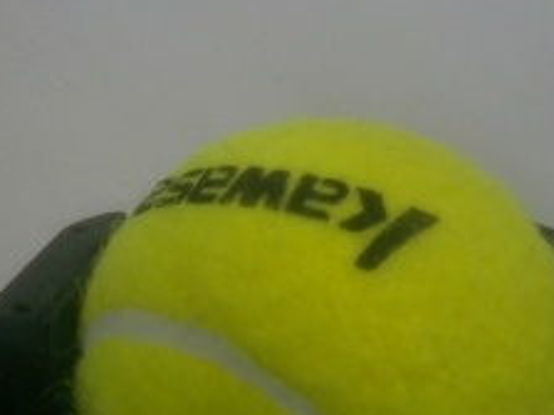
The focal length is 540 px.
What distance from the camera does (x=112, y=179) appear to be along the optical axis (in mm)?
151

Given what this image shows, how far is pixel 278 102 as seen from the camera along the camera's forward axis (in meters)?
0.169

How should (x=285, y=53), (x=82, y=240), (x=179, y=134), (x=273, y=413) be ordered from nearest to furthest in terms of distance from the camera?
1. (x=273, y=413)
2. (x=82, y=240)
3. (x=179, y=134)
4. (x=285, y=53)

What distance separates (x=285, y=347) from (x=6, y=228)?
0.392 feet

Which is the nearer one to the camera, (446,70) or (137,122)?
(137,122)

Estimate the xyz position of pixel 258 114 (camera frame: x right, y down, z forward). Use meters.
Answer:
(-0.006, -0.029, 0.166)

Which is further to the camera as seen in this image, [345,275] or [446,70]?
[446,70]

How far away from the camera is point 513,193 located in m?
0.160

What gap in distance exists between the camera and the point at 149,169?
6.03 inches

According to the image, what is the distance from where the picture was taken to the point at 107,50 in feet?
0.571

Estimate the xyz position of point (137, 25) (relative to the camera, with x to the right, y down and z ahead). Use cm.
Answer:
(-4.8, -6.2, 18.1)

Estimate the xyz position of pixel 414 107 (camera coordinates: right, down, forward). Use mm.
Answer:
(44, -32, 173)

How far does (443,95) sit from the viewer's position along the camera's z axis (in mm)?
177

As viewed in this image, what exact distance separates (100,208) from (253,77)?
0.213ft

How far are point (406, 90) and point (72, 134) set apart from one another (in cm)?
10.6

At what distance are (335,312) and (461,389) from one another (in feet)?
0.041

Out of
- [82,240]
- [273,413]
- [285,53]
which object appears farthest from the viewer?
[285,53]

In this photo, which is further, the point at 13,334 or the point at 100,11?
the point at 100,11

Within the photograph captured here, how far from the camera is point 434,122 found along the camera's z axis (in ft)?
0.561

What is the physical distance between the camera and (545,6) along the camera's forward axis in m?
0.204

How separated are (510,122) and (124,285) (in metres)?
0.152

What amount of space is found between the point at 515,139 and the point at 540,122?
1.2cm

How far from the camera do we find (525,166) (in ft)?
0.542
